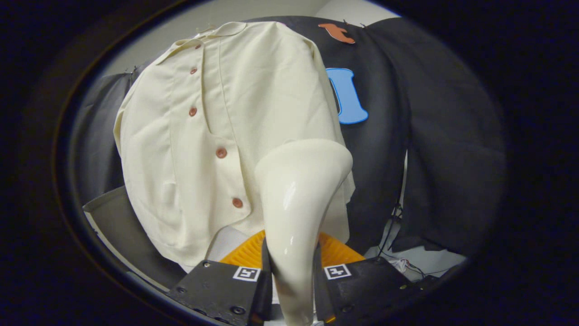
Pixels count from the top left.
> how far away is the garment steamer near (296, 203) from the camera in this shot
Use centimeters.
10.3 cm
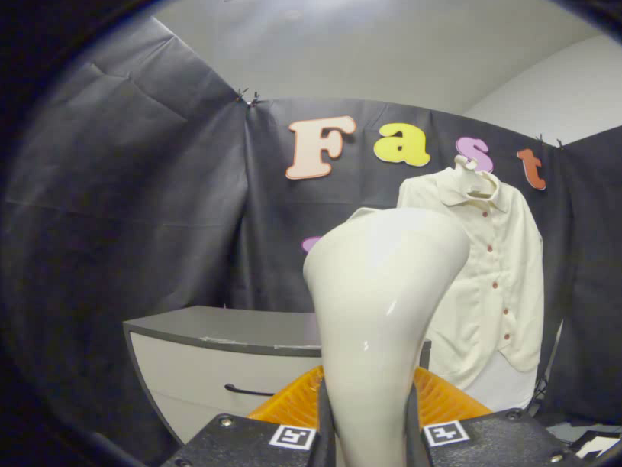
> how far away is the glossy cream garment steamer near (376, 310) from the camera in this shot
Use centimeters.
9.6 cm
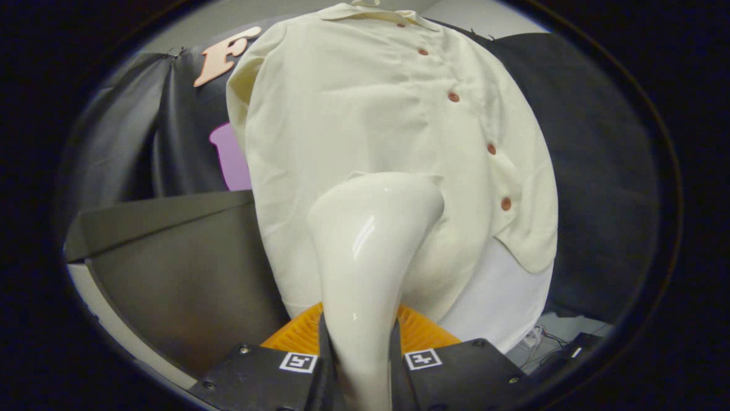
> how far away is the shirt near (364, 122) from the camera in this shot
Use centimeters.
17.8 cm
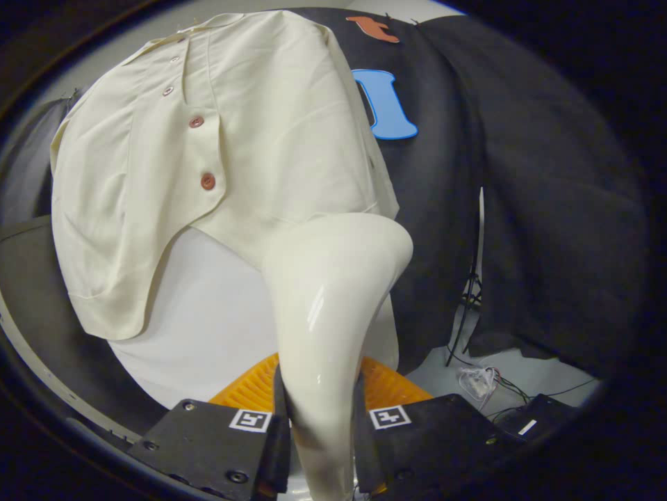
> how far away is the white panel near (206, 320) from the camera in this shot
Use centimeters.
18.0 cm
